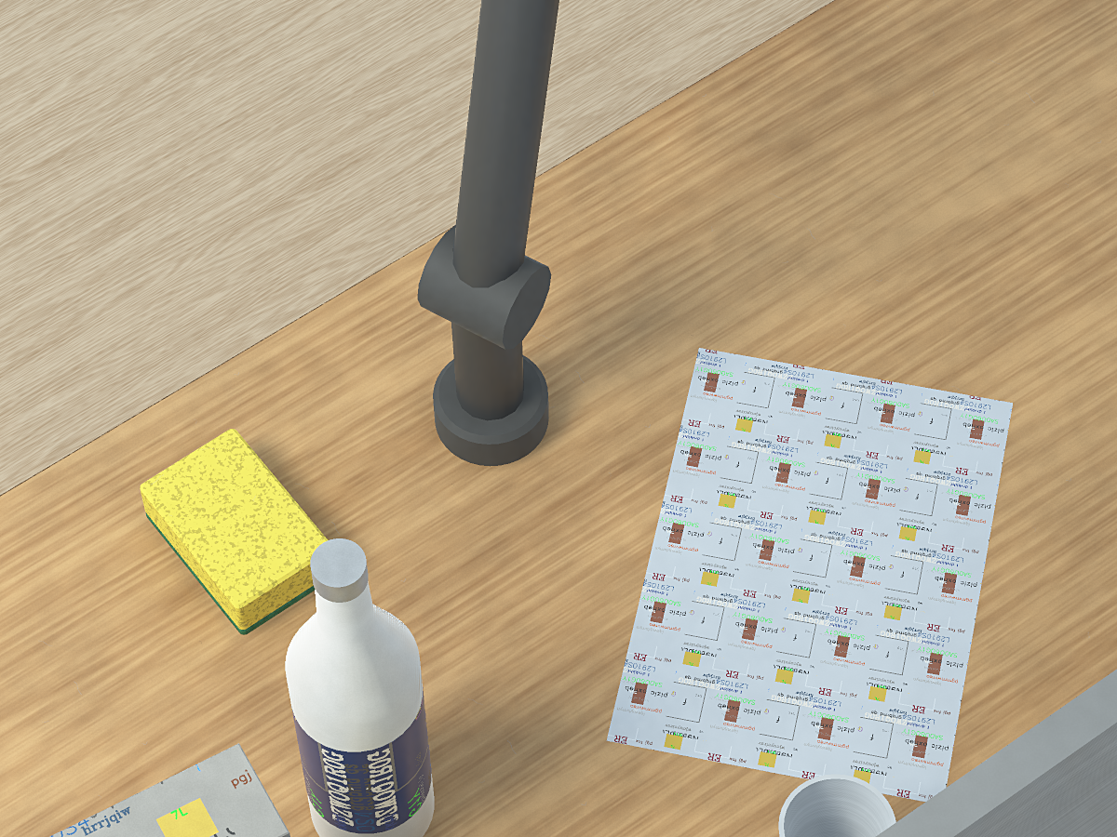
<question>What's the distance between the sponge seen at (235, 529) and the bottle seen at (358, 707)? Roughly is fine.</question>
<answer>The distance is about 1ft.</answer>
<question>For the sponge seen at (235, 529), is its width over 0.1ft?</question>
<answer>yes</answer>
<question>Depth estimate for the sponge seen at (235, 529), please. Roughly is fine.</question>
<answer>7ft from the camera.</answer>
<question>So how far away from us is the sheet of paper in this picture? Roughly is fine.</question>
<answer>Estimated at 7ft.</answer>
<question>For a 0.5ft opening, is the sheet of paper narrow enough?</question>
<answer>no</answer>
